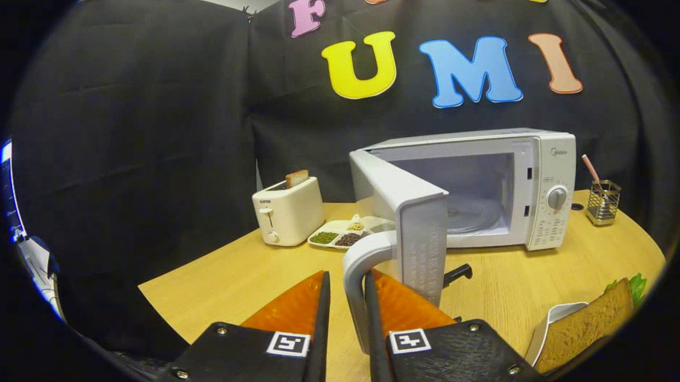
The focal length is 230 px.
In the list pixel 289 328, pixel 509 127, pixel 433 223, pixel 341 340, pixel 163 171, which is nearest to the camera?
pixel 289 328

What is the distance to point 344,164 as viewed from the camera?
91.0cm

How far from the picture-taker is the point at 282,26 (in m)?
0.86

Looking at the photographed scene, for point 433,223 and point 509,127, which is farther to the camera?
point 509,127

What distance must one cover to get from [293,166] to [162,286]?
0.77 m

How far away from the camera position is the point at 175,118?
0.72 meters

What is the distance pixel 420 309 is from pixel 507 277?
30.8 cm

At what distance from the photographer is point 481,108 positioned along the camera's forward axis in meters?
0.62

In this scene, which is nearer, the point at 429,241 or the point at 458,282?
the point at 429,241

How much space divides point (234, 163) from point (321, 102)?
1.613 feet

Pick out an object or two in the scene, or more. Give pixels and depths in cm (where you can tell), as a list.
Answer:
- cream toaster (286, 210): 54.6 cm
- glass turntable (472, 214)
- brown-bread sandwich (587, 325)
- wire mesh cup (602, 201)
- pale looped handle (359, 277): 13.5 cm
- white microwave (529, 189): 29.1 cm

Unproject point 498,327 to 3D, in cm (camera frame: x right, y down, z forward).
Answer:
(19.1, 19.7, 18.9)

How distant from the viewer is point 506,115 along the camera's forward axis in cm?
58.9

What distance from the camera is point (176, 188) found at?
0.75m

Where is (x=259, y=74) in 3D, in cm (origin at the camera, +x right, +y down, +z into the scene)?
(-40.5, -65.1, 98.0)

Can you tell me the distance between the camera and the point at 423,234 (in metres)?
0.12

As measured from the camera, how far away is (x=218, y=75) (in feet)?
2.80

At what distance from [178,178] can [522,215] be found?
1049 millimetres
